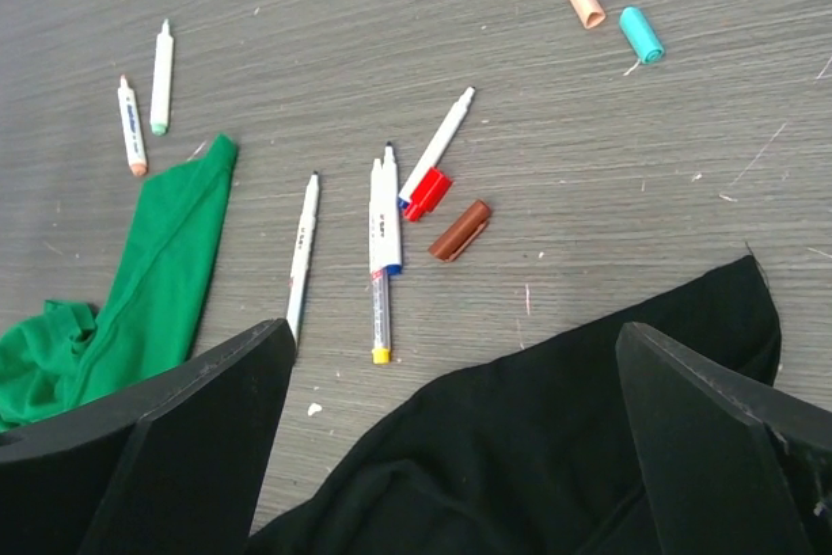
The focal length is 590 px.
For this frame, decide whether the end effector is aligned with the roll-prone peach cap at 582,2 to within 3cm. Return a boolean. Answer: False
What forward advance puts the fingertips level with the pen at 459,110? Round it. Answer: The pen at 459,110 is 21cm ahead.
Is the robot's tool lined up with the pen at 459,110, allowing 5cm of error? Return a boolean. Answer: False
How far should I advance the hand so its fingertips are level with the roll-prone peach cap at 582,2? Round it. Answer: Something like 24cm.
